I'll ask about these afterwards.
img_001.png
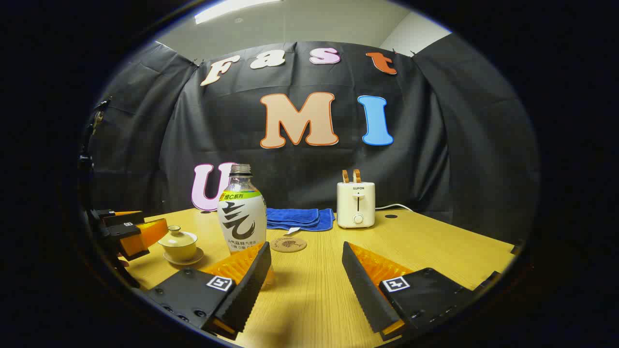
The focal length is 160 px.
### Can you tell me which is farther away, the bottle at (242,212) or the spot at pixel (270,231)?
spot at pixel (270,231)

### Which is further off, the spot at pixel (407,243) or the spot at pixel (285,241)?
spot at pixel (285,241)

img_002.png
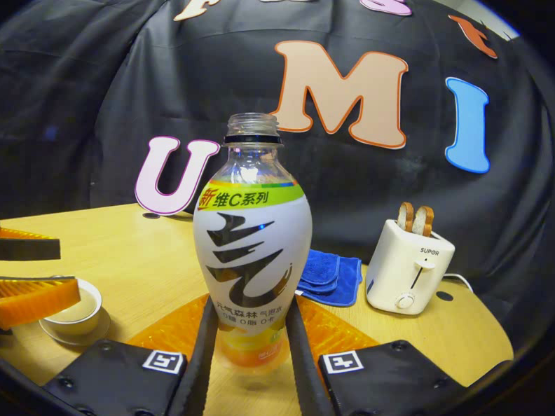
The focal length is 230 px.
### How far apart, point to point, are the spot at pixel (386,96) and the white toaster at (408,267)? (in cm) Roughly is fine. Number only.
47

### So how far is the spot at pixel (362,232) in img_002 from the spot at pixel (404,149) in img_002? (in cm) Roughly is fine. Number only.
27

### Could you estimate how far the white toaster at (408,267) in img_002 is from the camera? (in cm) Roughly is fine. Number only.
31

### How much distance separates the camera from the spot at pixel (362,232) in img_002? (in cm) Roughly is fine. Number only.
57

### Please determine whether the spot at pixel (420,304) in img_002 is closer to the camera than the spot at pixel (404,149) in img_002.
Yes

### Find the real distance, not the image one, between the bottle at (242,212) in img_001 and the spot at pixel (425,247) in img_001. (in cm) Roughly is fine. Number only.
37

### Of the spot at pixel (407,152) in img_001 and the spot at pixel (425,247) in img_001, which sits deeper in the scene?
spot at pixel (407,152) in img_001

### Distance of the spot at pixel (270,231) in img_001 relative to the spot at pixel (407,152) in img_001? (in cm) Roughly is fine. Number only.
71

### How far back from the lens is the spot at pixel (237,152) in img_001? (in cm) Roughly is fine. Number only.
75

